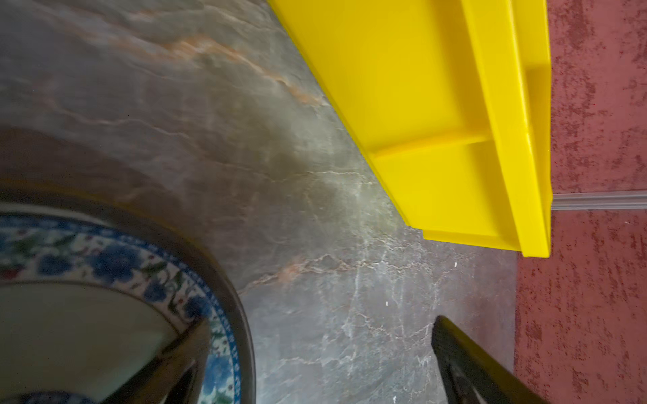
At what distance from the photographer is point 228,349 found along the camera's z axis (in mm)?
97

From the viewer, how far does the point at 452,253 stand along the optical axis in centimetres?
30.3

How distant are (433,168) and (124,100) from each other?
15.9cm

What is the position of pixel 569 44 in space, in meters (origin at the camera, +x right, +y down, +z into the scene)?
(0.350, -0.206, 0.320)

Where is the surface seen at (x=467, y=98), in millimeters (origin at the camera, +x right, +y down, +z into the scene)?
(67, -44, 104)

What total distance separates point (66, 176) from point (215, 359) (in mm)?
82

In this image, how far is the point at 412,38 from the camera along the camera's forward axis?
0.325 feet

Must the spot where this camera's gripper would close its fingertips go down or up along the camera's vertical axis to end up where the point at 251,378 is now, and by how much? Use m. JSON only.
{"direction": "down", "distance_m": 0.025}

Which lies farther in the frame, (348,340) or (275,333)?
(348,340)

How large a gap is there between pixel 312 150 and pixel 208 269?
3.42 inches

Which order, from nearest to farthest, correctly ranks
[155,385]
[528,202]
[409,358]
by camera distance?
1. [155,385]
2. [528,202]
3. [409,358]

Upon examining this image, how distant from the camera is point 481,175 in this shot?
0.13 meters

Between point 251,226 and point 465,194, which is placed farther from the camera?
point 465,194

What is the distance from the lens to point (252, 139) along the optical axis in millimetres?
118

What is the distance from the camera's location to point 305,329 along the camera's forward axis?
13.7 cm

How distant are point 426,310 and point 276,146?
0.23m

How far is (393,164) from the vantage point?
164mm

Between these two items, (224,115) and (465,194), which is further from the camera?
(465,194)

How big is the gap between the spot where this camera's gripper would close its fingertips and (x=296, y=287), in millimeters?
42

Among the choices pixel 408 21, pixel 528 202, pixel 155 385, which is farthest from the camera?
pixel 528 202

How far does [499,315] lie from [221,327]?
0.58m

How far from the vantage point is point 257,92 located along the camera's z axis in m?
0.12

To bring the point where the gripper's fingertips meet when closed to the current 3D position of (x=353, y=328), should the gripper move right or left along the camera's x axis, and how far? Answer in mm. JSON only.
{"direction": "right", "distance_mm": 24}

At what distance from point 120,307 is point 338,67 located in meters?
0.14

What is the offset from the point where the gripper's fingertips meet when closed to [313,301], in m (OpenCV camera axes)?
(-0.004, 0.008, 0.047)

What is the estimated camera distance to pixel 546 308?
598 millimetres

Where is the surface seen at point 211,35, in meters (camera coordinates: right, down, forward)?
(-0.051, -0.072, 0.106)
